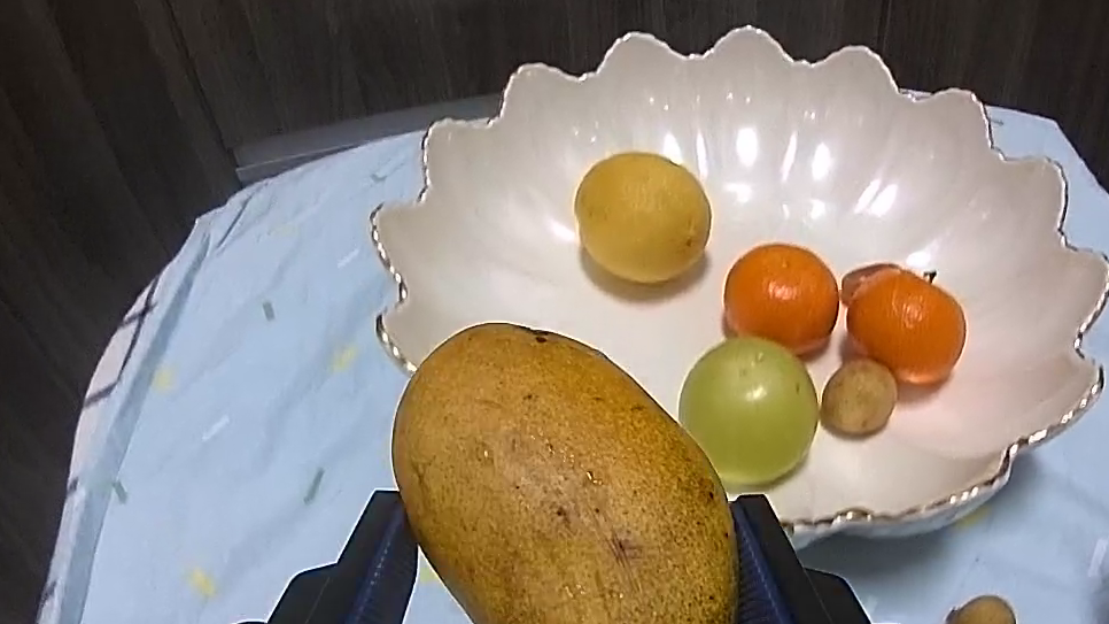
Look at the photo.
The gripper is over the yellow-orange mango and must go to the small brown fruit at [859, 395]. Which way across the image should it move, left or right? right
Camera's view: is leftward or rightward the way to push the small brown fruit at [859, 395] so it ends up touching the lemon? leftward
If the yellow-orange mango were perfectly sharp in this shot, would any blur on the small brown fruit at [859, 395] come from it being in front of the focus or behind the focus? behind the focus
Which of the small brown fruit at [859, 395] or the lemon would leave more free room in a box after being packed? the small brown fruit
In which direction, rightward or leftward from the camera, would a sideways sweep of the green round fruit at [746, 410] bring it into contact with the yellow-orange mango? leftward
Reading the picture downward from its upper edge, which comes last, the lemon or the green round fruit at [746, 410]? the green round fruit
